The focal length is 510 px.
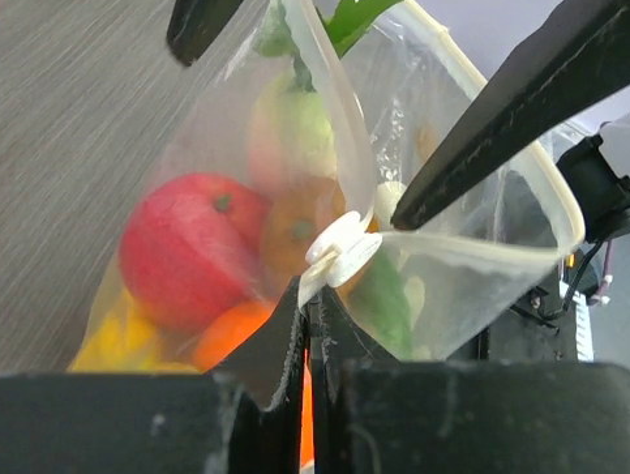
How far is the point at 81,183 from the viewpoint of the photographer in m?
0.38

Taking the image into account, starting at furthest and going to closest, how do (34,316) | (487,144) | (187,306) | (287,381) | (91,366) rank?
(34,316) → (91,366) → (187,306) → (487,144) → (287,381)

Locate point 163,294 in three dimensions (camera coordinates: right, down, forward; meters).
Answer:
(-0.065, 0.025, 0.223)

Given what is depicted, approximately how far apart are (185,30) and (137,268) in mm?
145

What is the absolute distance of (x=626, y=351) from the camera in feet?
1.78

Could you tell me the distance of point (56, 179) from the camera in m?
0.37

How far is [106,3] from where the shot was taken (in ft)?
1.58

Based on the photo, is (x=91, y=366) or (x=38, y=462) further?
(x=91, y=366)

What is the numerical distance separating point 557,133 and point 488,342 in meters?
0.41

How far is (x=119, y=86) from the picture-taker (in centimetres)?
43.7

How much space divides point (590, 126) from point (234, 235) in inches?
28.90

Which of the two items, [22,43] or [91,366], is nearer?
[91,366]

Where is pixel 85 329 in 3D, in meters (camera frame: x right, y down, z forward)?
(-0.144, 0.058, 0.324)

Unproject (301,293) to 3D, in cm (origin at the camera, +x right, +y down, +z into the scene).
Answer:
(-0.3, 1.4, 13.1)

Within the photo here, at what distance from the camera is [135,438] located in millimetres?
32

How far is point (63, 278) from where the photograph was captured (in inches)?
13.16

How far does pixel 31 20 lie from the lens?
0.43m

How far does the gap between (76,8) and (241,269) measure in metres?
0.39

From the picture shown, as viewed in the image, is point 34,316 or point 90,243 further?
point 90,243

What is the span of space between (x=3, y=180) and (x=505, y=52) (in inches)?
25.47

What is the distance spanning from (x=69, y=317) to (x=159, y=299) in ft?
0.44

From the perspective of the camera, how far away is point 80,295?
33.3 cm

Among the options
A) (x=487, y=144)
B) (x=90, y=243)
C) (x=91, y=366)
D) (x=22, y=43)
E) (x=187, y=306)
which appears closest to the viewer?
(x=487, y=144)
